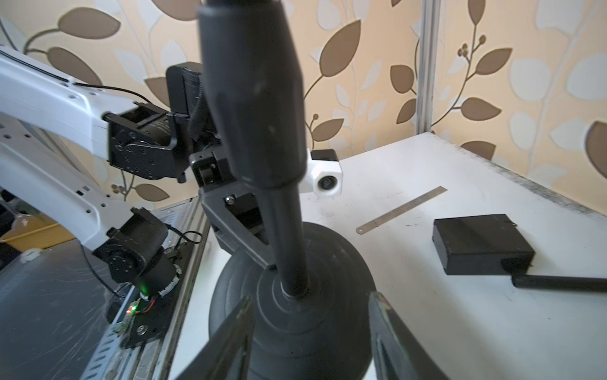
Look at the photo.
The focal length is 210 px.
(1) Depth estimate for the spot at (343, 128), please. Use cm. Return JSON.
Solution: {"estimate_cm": 68.2}
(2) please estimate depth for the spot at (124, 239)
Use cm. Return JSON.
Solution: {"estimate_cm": 32.4}
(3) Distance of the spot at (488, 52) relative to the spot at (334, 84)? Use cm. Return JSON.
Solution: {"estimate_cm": 35.1}
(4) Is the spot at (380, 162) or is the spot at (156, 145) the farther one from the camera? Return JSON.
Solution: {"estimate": "spot at (380, 162)"}
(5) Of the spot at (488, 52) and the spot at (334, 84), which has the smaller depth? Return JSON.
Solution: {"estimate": "spot at (488, 52)"}
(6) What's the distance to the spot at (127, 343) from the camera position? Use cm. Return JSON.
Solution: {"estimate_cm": 33.8}
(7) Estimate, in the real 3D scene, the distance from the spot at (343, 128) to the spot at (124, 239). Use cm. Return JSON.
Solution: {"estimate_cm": 58.8}
